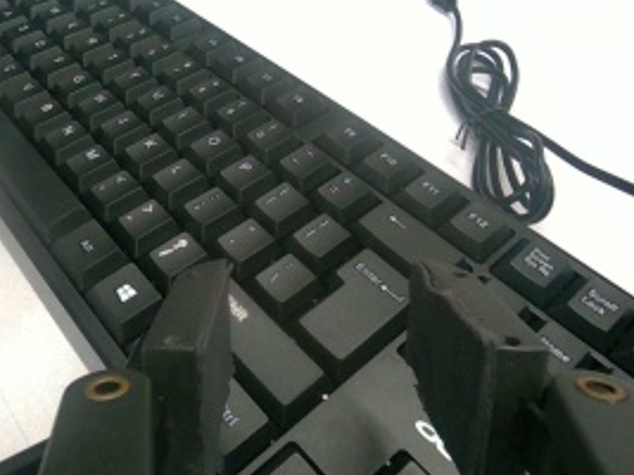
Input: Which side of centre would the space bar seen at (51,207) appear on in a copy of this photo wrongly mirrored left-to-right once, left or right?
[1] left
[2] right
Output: [2]
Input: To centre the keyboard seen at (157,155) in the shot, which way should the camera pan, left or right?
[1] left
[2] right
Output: [1]
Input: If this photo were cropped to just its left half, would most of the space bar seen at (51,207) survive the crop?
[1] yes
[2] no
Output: [1]
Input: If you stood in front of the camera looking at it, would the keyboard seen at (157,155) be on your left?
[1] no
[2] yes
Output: [1]
